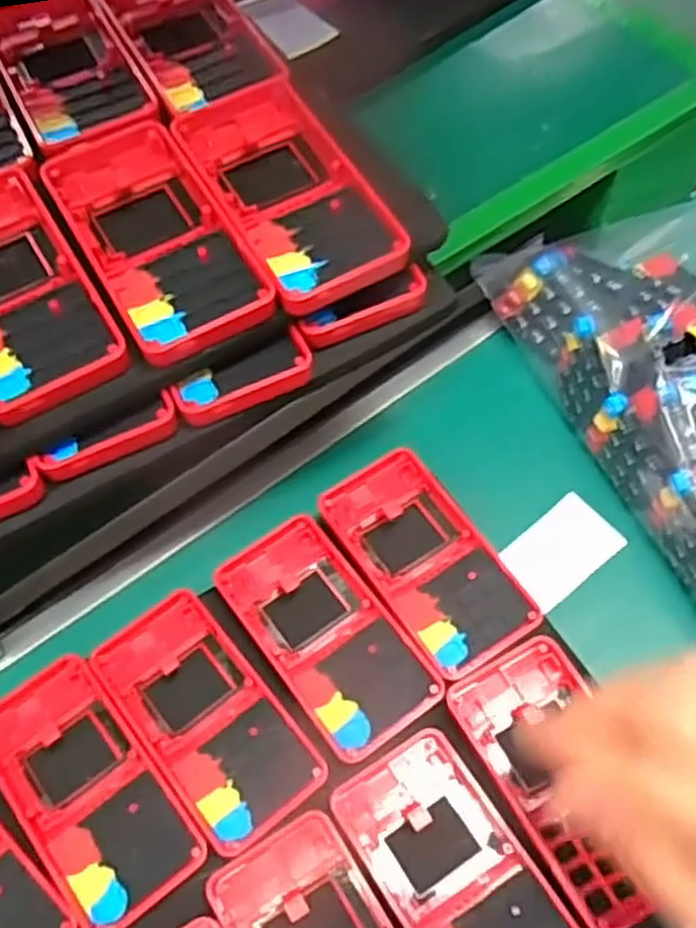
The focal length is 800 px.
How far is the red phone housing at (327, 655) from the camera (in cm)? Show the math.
Edges: (252, 544), (398, 734)
True size ~ 12.0 cm
Size in pixels = sqrt((398 - 252)**2 + (734 - 544)**2) = 240 px
Distance from the camera = focal length * true size / size in pixels = 800 * 12.0 / 240 = 40.0 cm
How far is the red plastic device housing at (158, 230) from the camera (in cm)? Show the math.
Edges: (99, 137), (220, 343)
True size ~ 10.6 cm
Size in pixels = sqrt((220 - 99)**2 + (343 - 137)**2) = 239 px
Distance from the camera = focal length * true size / size in pixels = 800 * 10.6 / 239 = 35.5 cm
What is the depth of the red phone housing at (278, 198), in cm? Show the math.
Edges: (233, 96), (359, 292)
True size ~ 10.6 cm
Size in pixels = sqrt((359 - 233)**2 + (292 - 96)**2) = 233 px
Distance from the camera = focal length * true size / size in pixels = 800 * 10.6 / 233 = 36.4 cm
